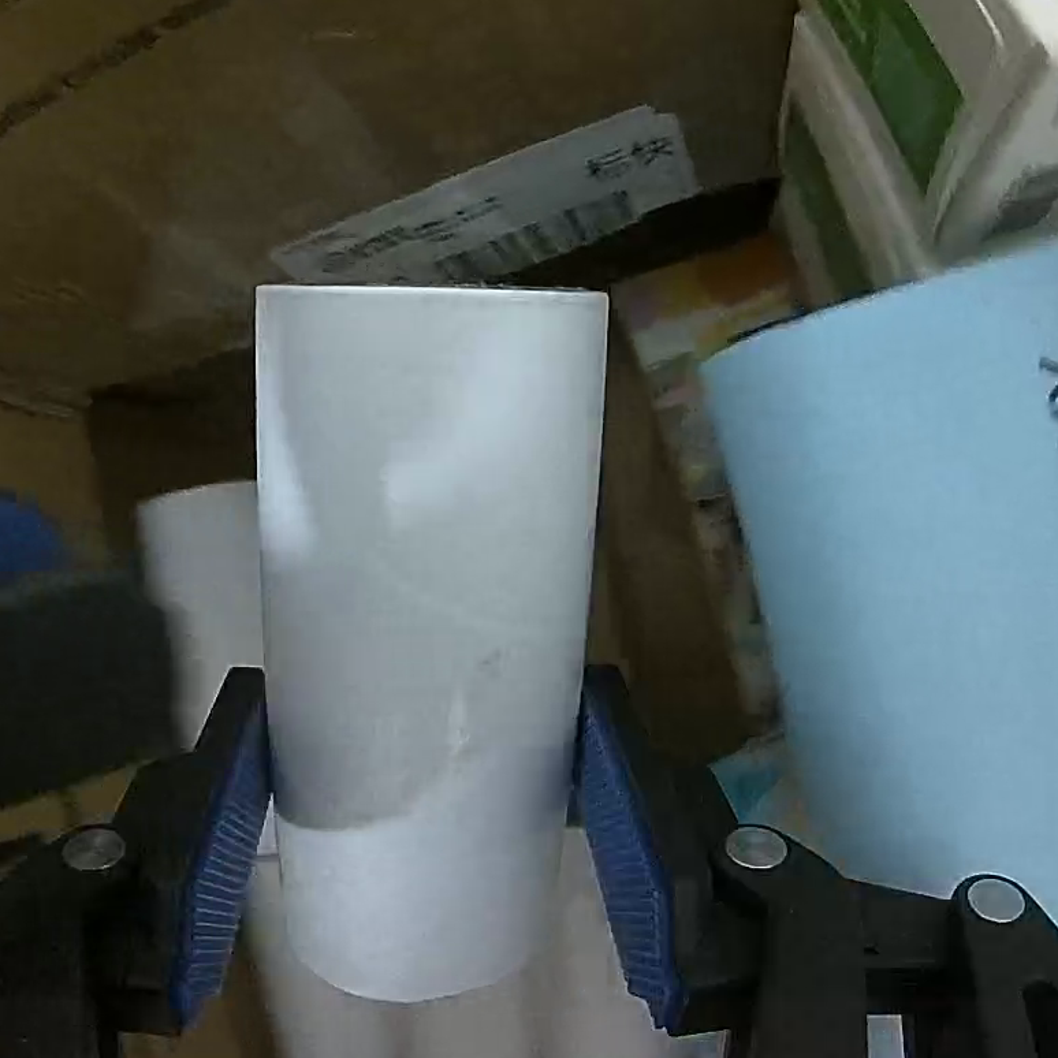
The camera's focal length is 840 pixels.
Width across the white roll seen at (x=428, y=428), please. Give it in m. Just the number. 0.039
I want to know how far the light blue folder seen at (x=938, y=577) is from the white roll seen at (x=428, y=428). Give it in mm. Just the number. 64
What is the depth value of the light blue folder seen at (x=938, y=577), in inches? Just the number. 3.4
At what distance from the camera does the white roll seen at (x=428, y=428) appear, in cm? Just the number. 9.1
